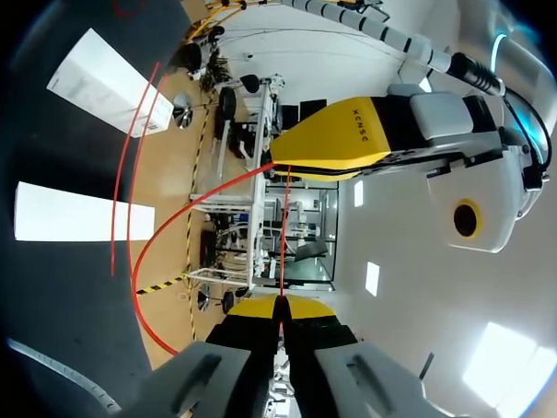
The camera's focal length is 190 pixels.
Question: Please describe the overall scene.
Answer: A robot arm with yellow and white sections extends over a dark work surface on which two white objects rest. Thin red strands run across the view, and dark and yellow gripper fingers are visible at the bottom edge. The background contains a white-walled room with metal frames, assorted equipment and bright ceiling lights.

Question: Say the depth of the spot at <164, 320>. Tell me briefly.
Answer: About 1.33m.

Question: Depth check: which is nearer the camera, the spot at <206, 58> or the spot at <284, 46>? Tell me briefly.
Answer: The spot at <206, 58>, by the look of it.

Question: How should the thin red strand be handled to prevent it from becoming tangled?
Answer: Grip one end and lift slowly.

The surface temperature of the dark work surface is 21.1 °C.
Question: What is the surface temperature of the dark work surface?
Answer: The surface temperature of the dark work surface is 21.1 °C.

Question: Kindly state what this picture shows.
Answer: The picture shows a wide-angle view from a robot's gripper of a red strand, a dark work surface with white objects, and another yellow and white robot arm in a workshop or laboratory.

Question: In this picture, how far from the camera is the tape located at <189, 247>? Tell me briefly.
Answer: Approximately 1.91m.

